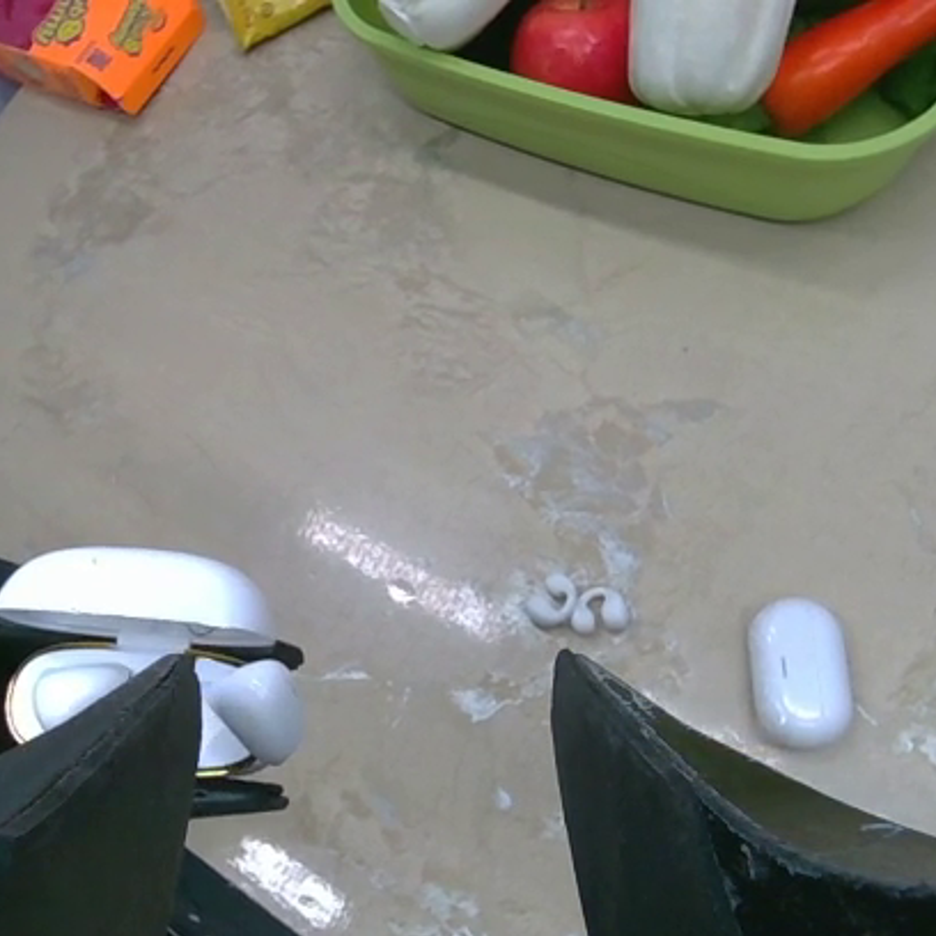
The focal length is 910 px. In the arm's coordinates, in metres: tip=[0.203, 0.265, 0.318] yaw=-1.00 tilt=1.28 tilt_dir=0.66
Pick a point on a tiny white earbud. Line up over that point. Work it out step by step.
Tiny white earbud: pixel (258, 700)
Where the gripper would land: (549, 840)
Error right in the picture: about -0.023 m
Error up in the picture: about -0.002 m
Picture right, in the arm's axes = (cos(yaw), sin(yaw)) = (cos(-1.00), sin(-1.00)) = (0.540, -0.841)
Picture up, in the arm's axes = (-sin(yaw), cos(yaw)) = (0.841, 0.540)
Move = error right * picture right + error up * picture up = -0.023 * (0.540, -0.841) + (-0.002) * (0.841, 0.540) = (-0.014, 0.018) m
Goal = tip + move = (0.203, 0.265) + (-0.014, 0.018) = (0.189, 0.283) m
Length of the move = sqrt((-0.014)^2 + 0.018^2) = 0.023 m
Lined up to begin with (within 0.02 m)? 0.023 >= 0.02, so no
